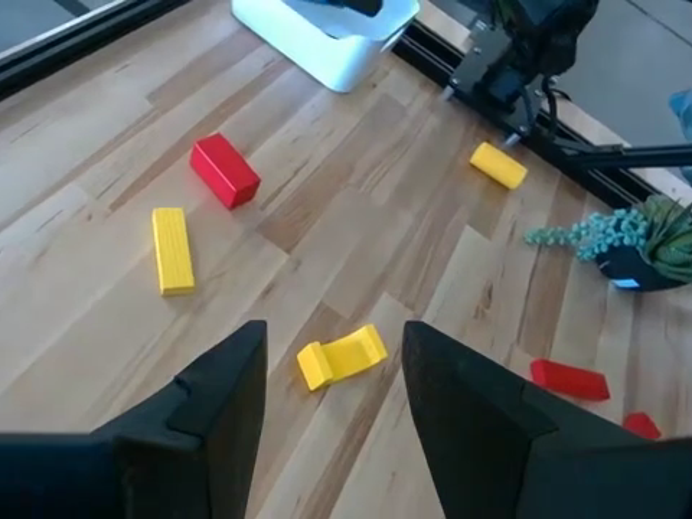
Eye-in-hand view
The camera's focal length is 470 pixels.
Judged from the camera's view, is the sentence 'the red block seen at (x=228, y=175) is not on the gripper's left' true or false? false
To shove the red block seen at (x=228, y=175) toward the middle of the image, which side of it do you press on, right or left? left
